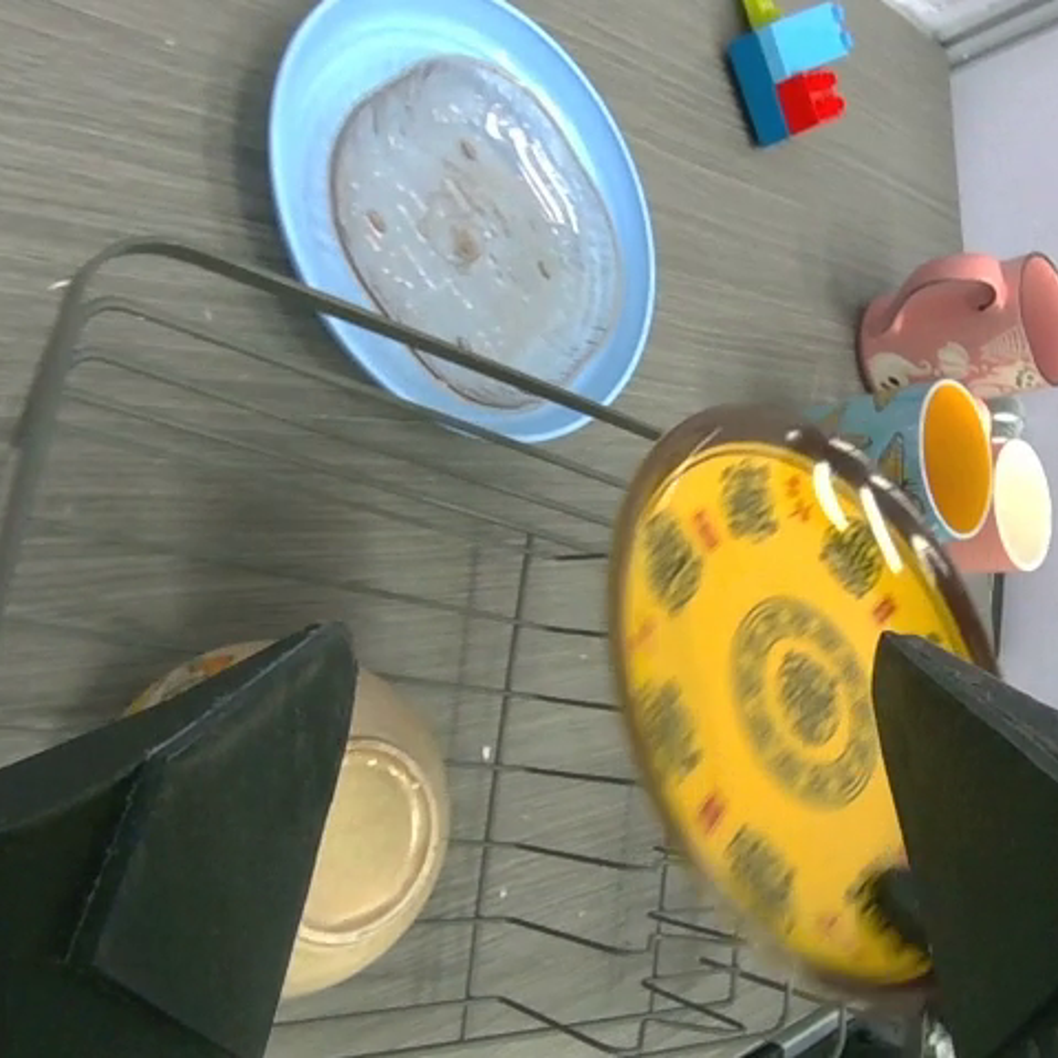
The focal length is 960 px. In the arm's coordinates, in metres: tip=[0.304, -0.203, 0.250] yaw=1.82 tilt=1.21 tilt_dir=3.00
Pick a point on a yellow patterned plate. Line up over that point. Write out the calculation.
Yellow patterned plate: at (779, 563)
Spot straight below the gripper: (102, 675)
Error right in the image ≈ 0.102 m
Error up in the image ≈ 0.028 m
Image right, in the arm's axes = (cos(yaw), sin(yaw)) = (cos(1.82), sin(1.82)) = (-0.247, 0.969)
Image up, in the arm's axes = (-sin(yaw), cos(yaw)) = (-0.969, -0.247)
Move = error right · image right + error up · image up = 0.102 · (-0.247, 0.969) + 0.028 · (-0.969, -0.247) = (-0.052, 0.092) m
New position = tip + move = (0.304, -0.203) + (-0.052, 0.092) = (0.252, -0.111) m
Length of the move = √((-0.052)² + 0.092²) = 0.106 m
Already lined up (within 0.02 m)? 0.106 ≥ 0.02, so no
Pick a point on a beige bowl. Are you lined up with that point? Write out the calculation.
Beige bowl: at (389, 814)
Spot straight below the gripper: (102, 675)
Error right in the image ≈ 0.057 m
Error up in the image ≈ -0.041 m
Image right, in the arm's axes = (cos(yaw), sin(yaw)) = (cos(1.82), sin(1.82)) = (-0.247, 0.969)
Image up, in the arm's axes = (-sin(yaw), cos(yaw)) = (-0.969, -0.247)
Move = error right · image right + error up · image up = 0.057 · (-0.247, 0.969) + (-0.041) · (-0.969, -0.247) = (0.026, 0.065) m
New position = tip + move = (0.304, -0.203) + (0.026, 0.065) = (0.330, -0.138) m
Length of the move = √(0.026² + 0.065²) = 0.070 m
Lined up (within 0.02 m)? 0.070 ≥ 0.02, so no
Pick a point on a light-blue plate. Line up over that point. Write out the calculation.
Light-blue plate: at (325, 60)
Spot straight below the gripper: (102, 675)
Error right in the image ≈ 0.045 m
Error up in the image ≈ 0.230 m
Image right, in the arm's axes = (cos(yaw), sin(yaw)) = (cos(1.82), sin(1.82)) = (-0.247, 0.969)
Image up, in the arm's axes = (-sin(yaw), cos(yaw)) = (-0.969, -0.247)
Move = error right · image right + error up · image up = 0.045 · (-0.247, 0.969) + 0.230 · (-0.969, -0.247) = (-0.234, -0.013) m
New position = tip + move = (0.304, -0.203) + (-0.234, -0.013) = (0.070, -0.216) m
Length of the move = √((-0.234)² + (-0.013)²) = 0.234 m
Already lined up (within 0.02 m)? 0.234 ≥ 0.02, so no
